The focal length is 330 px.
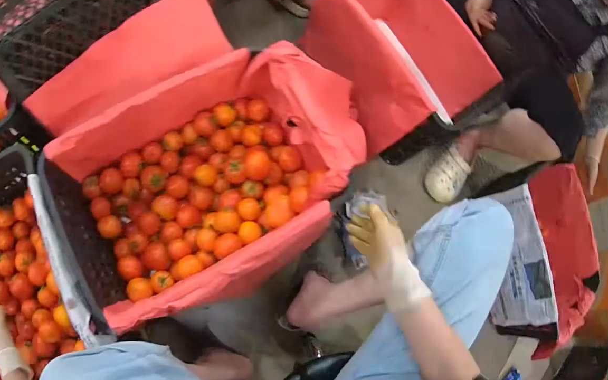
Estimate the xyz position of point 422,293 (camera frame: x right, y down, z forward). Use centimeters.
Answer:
(16.8, 14.3, 41.8)

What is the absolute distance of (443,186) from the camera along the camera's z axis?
2.788 feet

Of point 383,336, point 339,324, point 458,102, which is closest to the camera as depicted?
point 383,336

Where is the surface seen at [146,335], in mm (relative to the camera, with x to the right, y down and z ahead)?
(-345, 332, 617)

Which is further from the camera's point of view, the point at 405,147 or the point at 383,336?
the point at 405,147

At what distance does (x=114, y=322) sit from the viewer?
0.395 m

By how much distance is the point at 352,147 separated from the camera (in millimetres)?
708

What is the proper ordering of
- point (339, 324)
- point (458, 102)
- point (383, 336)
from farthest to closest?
point (458, 102) > point (339, 324) > point (383, 336)

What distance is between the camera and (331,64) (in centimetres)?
83.5

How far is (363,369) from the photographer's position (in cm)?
46.8

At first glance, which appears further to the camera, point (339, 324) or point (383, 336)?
point (339, 324)

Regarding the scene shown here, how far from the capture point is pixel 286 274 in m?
0.773

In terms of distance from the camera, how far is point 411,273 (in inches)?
17.14

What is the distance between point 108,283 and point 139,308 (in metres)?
0.151

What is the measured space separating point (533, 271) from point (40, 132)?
4.069 feet

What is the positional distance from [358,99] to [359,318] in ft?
1.824

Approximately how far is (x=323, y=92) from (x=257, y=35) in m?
0.533

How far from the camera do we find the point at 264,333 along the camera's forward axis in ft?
2.462

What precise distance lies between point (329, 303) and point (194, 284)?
0.895ft

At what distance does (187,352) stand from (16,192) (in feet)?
1.802

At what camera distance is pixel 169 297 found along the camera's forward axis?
435 millimetres

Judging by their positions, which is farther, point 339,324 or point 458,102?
point 458,102

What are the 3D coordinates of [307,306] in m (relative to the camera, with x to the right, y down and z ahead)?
(0.010, 0.236, 0.633)
